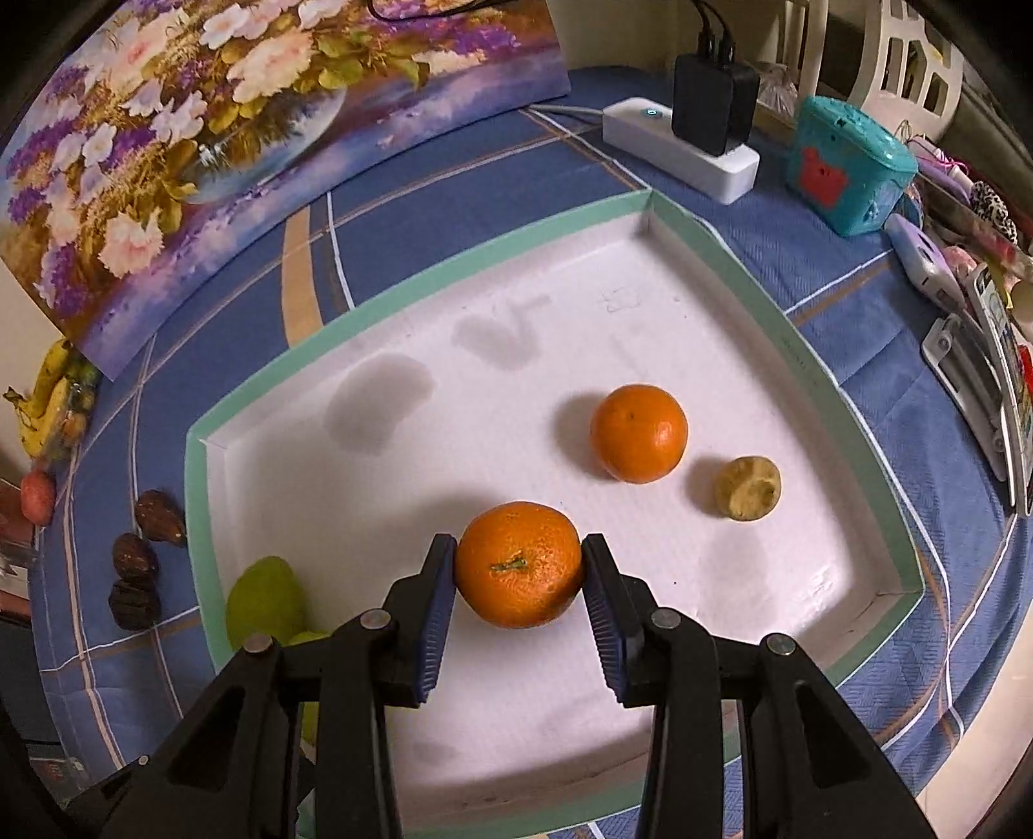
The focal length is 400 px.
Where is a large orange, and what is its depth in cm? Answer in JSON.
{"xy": [518, 557], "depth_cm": 10.5}
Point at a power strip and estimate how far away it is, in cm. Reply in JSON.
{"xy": [636, 126], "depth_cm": 20.2}
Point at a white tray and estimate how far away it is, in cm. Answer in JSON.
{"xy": [446, 400], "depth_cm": 17.9}
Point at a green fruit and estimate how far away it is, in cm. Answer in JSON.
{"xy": [266, 598], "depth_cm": 13.1}
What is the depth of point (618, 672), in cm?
7.2
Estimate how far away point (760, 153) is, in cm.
21.3
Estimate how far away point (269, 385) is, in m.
0.180
